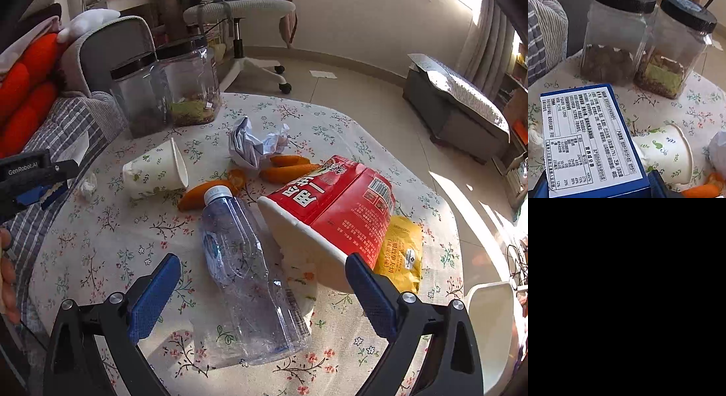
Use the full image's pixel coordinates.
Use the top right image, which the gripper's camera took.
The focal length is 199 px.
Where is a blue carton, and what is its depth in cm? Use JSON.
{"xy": [594, 151], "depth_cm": 11.7}
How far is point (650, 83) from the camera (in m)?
0.331
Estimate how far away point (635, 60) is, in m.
0.309
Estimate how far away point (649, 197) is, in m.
0.107
